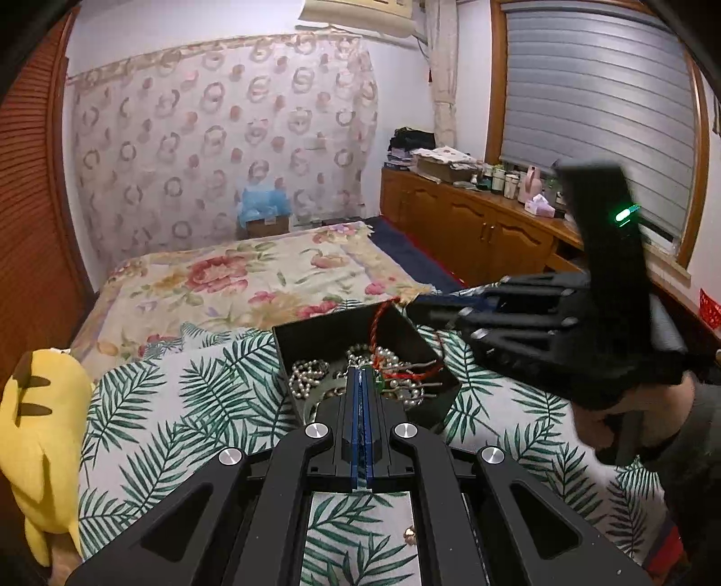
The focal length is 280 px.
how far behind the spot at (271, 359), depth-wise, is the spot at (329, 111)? About 135.5 cm.
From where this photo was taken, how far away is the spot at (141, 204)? About 138.0 cm.
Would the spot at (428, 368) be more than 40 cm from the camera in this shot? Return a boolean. False
